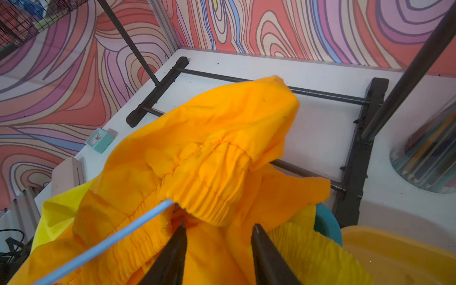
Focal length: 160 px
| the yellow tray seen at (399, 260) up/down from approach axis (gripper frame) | down: 129 millimetres |
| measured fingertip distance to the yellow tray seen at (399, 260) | 269 millimetres |
